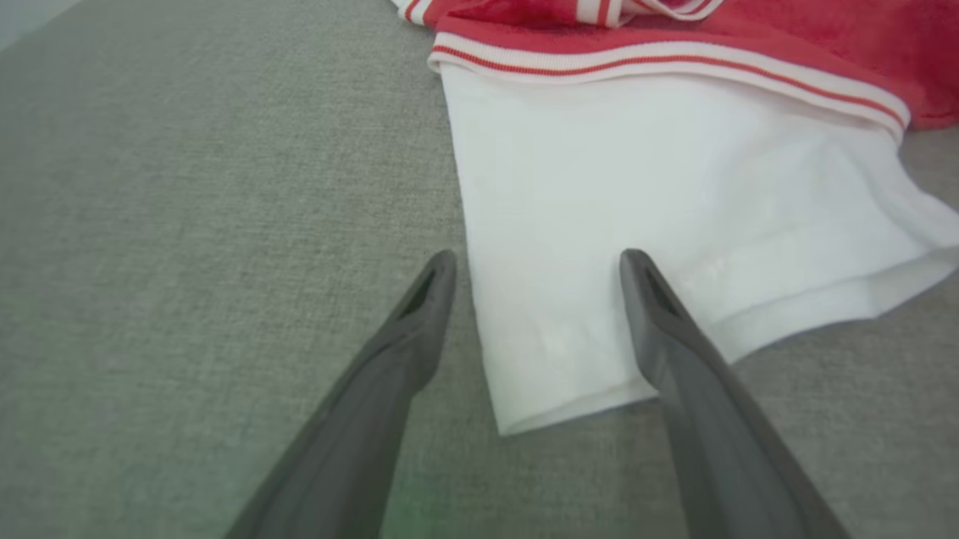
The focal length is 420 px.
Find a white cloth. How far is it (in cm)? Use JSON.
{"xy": [693, 169], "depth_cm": 11.6}
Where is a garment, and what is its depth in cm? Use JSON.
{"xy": [693, 71], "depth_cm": 12.9}
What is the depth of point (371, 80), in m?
0.151
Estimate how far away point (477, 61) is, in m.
0.142
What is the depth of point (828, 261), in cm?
9.9
